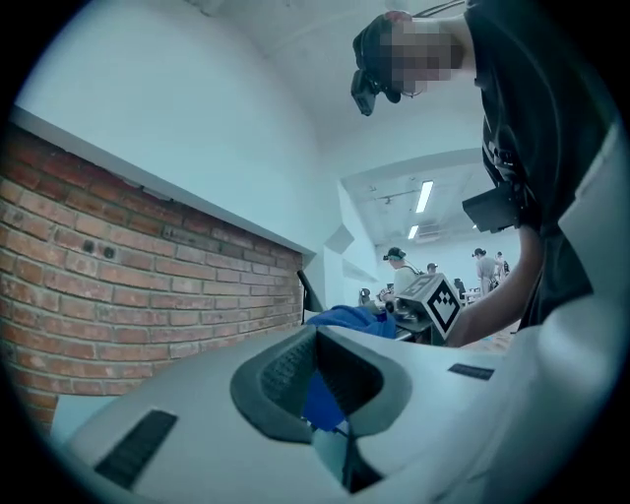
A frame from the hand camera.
Between the dark hollow at [358, 376] and the point at [353, 265], the one more in the foreground is the dark hollow at [358, 376].
The camera is separated from the point at [396, 182] by 109 in.
The distance between the camera and the point at [268, 349] comes out to 3 in.
As far as I can tell, the point at [323, 126] is 62 in from the camera.
Along the camera's viewing axis, the point at [225, 265] is 23 in out.
